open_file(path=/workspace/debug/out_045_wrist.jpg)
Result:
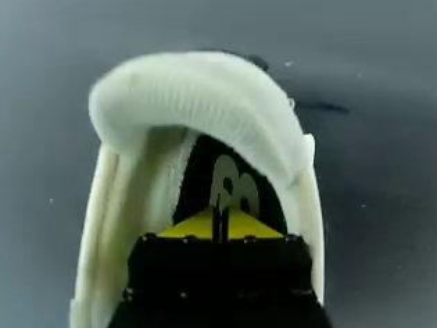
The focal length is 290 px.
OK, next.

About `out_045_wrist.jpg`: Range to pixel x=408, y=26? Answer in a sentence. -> It's roughly 15.1 cm from the lens.
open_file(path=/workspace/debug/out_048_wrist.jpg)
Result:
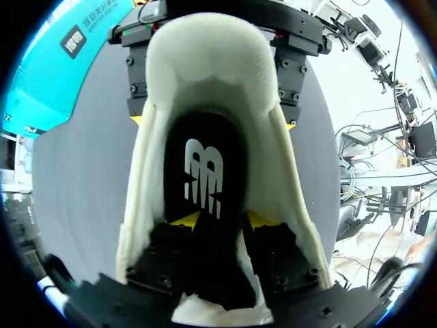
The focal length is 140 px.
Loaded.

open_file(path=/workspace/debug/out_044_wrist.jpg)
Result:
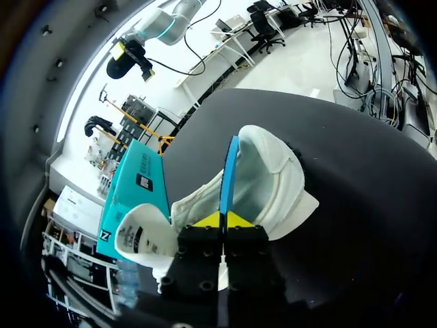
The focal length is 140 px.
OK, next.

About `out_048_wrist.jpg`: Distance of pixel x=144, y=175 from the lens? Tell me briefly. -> Around 5.9 cm.
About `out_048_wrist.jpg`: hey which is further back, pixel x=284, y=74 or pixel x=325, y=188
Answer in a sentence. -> Pixel x=325, y=188 is farther.
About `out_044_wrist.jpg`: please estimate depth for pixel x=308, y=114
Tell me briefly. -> Around 21.2 cm.
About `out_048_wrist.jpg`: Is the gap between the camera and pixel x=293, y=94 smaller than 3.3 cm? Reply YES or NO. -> NO.
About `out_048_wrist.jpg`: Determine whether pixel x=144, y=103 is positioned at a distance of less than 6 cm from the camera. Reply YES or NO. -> NO.
